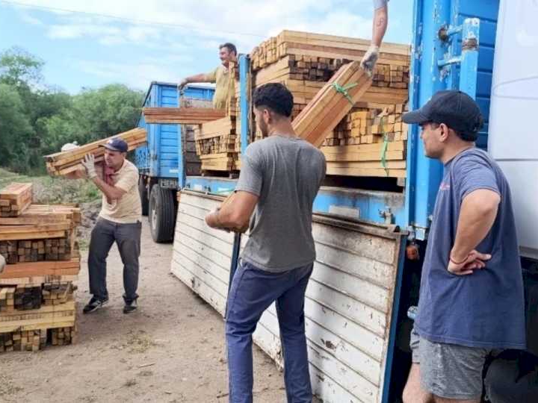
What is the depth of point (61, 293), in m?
4.46
